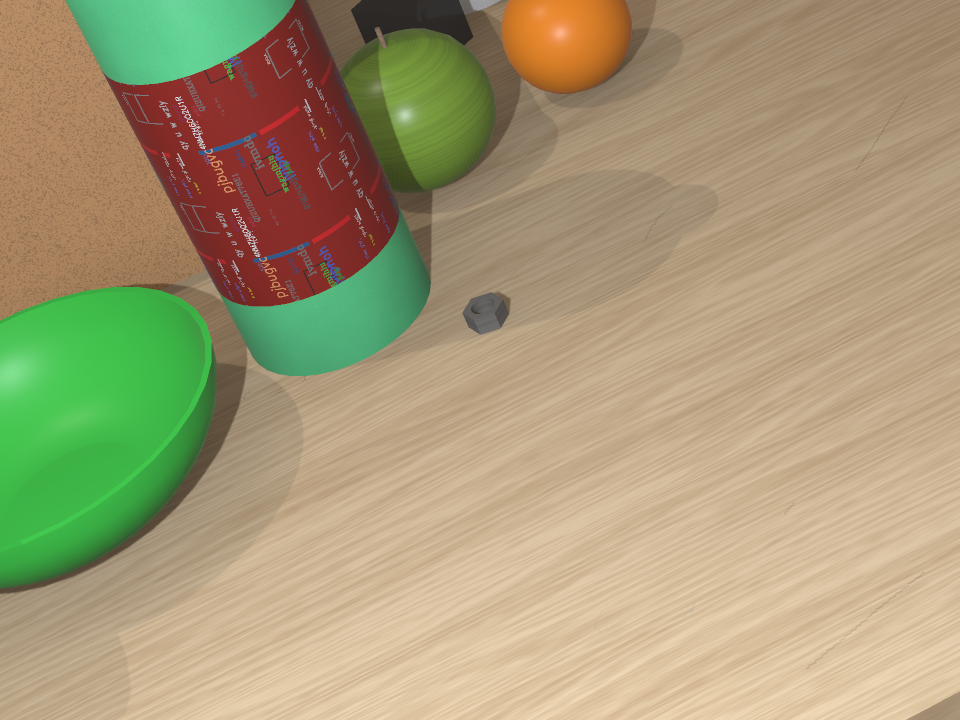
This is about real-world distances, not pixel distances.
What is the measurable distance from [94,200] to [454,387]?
21.7 cm

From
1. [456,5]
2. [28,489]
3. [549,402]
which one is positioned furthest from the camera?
[456,5]

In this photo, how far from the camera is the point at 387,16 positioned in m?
1.100

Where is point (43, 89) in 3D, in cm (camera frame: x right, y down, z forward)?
(-19.6, -12.1, 94.5)

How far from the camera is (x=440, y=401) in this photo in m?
0.870

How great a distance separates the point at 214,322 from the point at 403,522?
200 millimetres

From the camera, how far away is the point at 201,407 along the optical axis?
0.842m

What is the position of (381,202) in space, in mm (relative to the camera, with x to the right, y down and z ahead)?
(-42, -67, 897)

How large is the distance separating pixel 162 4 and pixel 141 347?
18.3 centimetres

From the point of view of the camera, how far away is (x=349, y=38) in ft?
3.773

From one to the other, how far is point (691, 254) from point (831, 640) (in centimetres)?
23.8

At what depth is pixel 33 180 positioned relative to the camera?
96.8cm

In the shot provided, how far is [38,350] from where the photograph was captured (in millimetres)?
943

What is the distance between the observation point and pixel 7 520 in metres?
0.903

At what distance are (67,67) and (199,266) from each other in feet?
0.399

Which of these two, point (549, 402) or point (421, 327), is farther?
point (421, 327)

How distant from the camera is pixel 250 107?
2.741 feet

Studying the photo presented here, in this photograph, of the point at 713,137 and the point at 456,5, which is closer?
the point at 713,137

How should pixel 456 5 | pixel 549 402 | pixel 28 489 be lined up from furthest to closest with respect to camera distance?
pixel 456 5, pixel 28 489, pixel 549 402

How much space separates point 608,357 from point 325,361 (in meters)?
0.131

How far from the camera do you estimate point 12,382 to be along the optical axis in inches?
37.11

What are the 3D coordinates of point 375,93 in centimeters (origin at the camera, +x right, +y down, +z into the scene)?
(-4.7, -12.1, 95.4)
